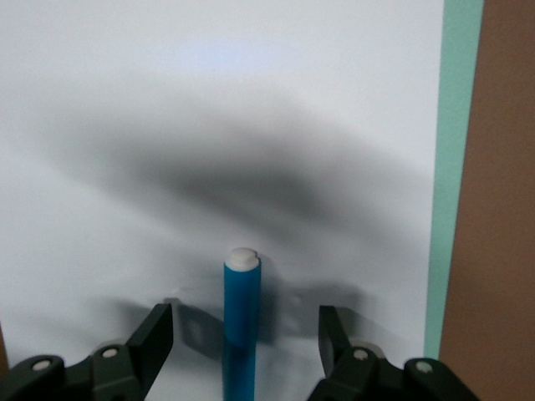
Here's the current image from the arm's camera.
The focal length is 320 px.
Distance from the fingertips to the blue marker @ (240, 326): 2 cm.
